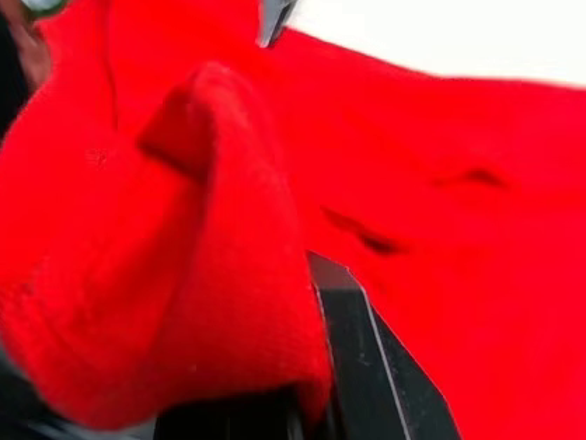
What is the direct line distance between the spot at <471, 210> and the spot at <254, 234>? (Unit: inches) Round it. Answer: 8 inches
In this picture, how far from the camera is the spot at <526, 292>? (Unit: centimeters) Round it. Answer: 22 centimeters
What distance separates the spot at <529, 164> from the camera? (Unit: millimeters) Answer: 262 millimeters
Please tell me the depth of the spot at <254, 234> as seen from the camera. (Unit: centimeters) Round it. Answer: 6 centimeters
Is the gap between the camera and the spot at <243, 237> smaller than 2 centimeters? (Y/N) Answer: N
